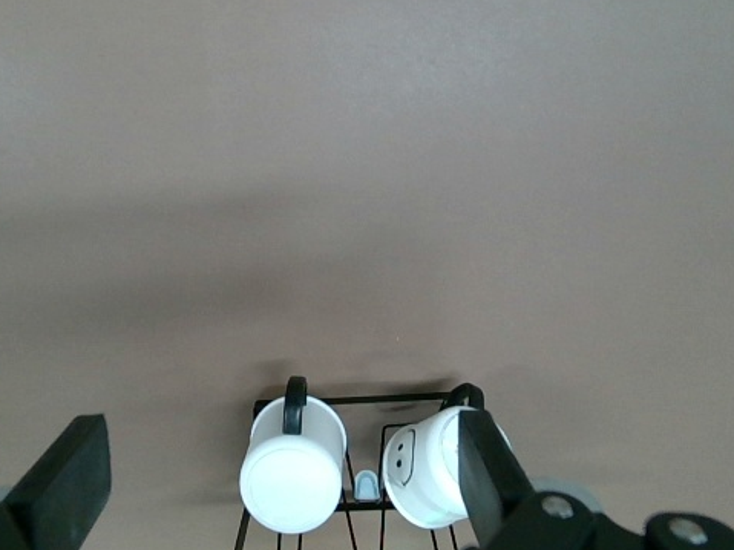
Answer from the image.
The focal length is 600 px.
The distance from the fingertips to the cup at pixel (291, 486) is 36.2 centimetres.
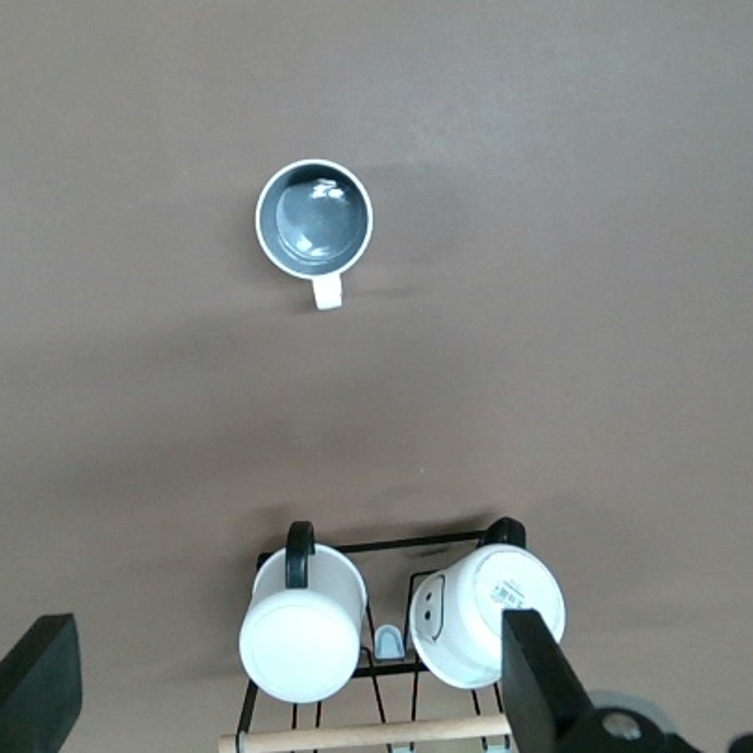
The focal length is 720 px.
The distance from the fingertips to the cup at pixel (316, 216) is 43.3 centimetres.
